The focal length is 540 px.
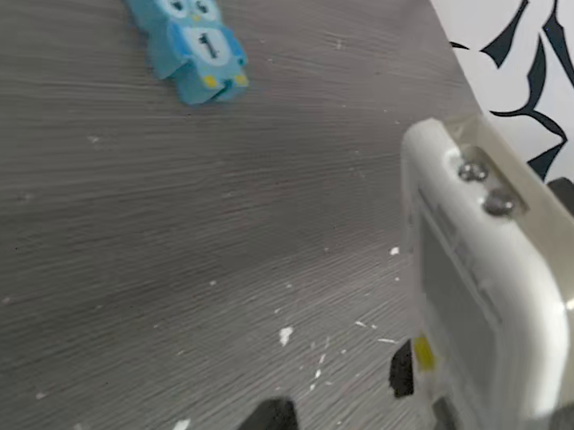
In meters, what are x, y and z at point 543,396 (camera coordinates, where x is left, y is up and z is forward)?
(-0.039, -0.027, 0.079)

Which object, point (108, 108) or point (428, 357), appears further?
point (108, 108)

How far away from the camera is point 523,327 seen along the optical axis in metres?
0.072

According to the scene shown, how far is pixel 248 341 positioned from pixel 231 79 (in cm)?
14.0

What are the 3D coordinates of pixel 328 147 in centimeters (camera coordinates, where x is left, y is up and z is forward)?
(-3.3, 4.8, 41.9)

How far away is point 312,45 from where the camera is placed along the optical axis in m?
0.462

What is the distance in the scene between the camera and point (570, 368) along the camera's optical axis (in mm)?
75

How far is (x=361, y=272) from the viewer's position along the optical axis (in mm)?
387

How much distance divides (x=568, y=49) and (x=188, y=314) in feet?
2.173

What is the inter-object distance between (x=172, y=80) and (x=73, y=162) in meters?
0.080

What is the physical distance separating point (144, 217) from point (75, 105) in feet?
0.187

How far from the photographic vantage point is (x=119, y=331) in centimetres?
26.2

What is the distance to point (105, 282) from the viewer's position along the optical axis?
26.6 cm

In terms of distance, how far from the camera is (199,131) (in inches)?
13.18

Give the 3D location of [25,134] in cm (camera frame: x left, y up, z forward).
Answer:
(10.1, 3.4, 26.7)

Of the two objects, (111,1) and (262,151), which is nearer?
(111,1)

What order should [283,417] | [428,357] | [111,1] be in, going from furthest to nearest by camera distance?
[111,1] > [428,357] > [283,417]

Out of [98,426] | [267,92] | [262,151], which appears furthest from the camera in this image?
[267,92]

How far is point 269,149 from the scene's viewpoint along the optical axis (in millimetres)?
370

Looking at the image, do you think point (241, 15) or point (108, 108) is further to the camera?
point (241, 15)

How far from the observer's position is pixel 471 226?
79mm

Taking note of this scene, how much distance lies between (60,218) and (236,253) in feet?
0.282

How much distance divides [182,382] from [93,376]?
37 mm
